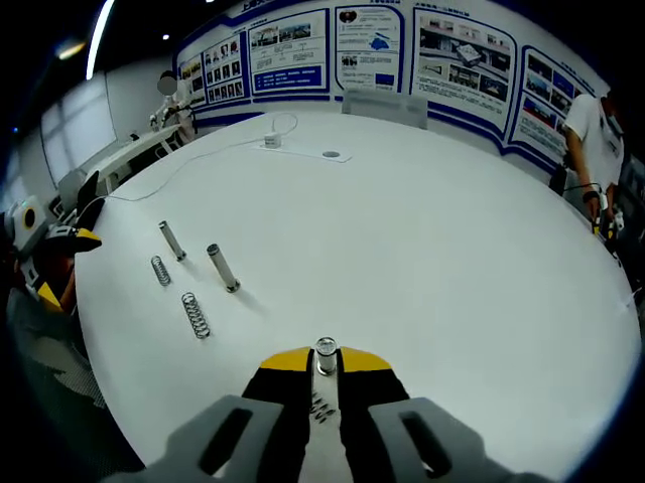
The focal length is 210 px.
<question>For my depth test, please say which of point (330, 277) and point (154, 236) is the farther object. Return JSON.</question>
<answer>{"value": "point (154, 236)"}</answer>
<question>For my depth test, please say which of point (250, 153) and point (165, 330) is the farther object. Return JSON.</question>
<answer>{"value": "point (250, 153)"}</answer>
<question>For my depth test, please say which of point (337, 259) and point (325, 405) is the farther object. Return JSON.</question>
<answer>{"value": "point (337, 259)"}</answer>
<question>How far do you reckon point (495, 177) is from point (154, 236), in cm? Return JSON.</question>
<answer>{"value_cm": 82.2}</answer>
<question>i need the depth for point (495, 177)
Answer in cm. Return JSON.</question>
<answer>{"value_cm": 45.2}</answer>
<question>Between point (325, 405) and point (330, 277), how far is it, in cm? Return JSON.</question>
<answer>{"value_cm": 12.5}</answer>
